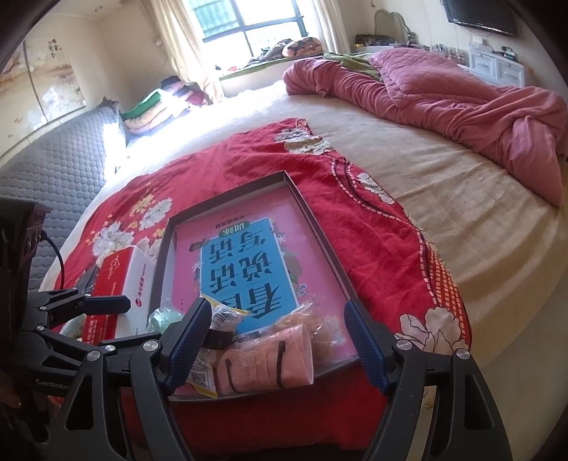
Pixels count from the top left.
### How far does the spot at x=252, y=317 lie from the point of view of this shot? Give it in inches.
8.8 inches

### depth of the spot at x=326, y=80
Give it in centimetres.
70.3 centimetres

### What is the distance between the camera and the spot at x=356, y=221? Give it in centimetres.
26.8 centimetres

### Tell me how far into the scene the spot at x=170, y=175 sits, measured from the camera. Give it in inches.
23.2 inches

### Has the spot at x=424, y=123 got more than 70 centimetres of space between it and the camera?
no

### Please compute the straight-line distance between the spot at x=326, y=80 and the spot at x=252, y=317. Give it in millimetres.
912 millimetres

